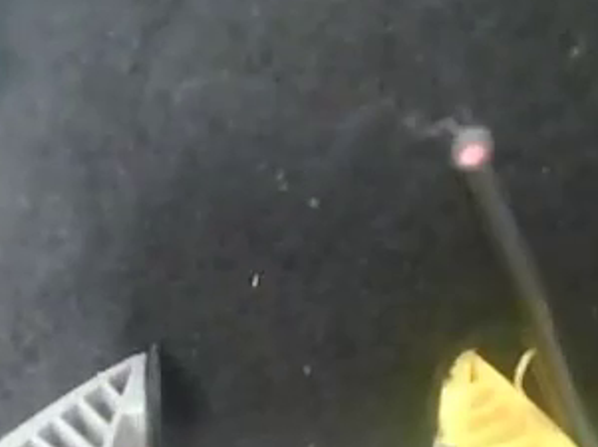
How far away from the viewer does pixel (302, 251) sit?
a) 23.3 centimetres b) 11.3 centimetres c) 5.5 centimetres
b) 11.3 centimetres
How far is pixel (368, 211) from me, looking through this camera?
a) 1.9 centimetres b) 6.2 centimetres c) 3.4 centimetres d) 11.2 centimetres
d) 11.2 centimetres
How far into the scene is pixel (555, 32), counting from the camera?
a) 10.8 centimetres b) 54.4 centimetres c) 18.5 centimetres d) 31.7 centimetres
a) 10.8 centimetres
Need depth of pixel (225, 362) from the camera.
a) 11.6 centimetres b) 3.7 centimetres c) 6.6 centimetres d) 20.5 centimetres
a) 11.6 centimetres
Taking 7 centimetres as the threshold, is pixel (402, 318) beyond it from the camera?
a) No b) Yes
b) Yes
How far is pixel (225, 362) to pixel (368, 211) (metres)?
0.027 metres.
